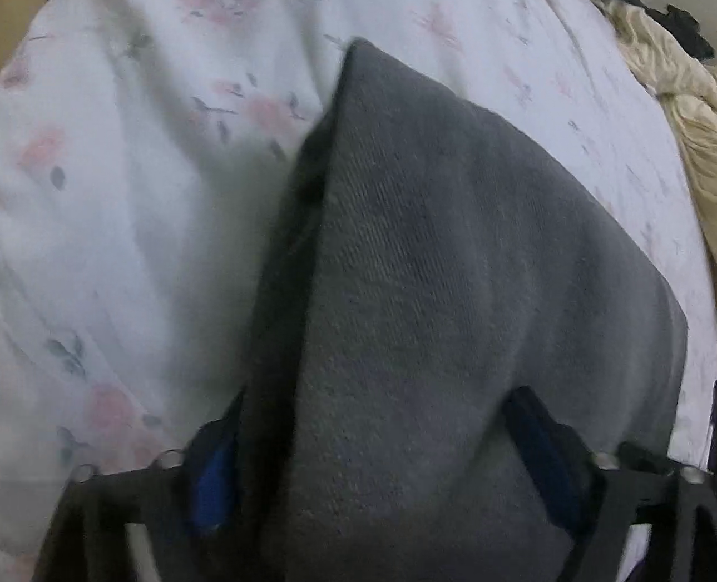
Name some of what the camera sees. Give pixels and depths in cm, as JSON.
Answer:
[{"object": "white floral bedsheet", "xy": [107, 210], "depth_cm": 9.1}]

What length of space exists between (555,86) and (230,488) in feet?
1.22

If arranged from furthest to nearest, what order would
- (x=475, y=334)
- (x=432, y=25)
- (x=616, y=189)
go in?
(x=616, y=189) → (x=432, y=25) → (x=475, y=334)

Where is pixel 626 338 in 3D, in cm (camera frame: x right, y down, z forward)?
(12.6, 2.2, 12.5)

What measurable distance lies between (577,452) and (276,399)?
7.7 cm

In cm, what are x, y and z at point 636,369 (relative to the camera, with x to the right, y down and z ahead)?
(14.6, 4.1, 13.3)

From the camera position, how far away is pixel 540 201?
0.10m

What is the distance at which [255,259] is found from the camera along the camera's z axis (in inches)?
4.42

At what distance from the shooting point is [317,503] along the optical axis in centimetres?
6.3

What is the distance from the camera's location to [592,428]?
11.3 centimetres

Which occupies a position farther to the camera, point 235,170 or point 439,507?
point 235,170

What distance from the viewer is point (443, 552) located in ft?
0.26

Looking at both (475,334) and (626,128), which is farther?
(626,128)

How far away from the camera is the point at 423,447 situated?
76mm

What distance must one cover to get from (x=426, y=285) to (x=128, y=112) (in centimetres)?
12.7

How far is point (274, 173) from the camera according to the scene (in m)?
0.12

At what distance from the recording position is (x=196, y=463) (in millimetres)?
67
